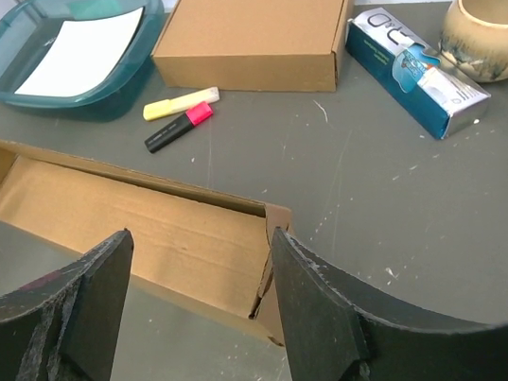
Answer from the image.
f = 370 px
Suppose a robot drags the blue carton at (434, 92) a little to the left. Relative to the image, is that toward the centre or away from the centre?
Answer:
toward the centre
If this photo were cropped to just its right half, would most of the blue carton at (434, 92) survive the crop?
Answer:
yes
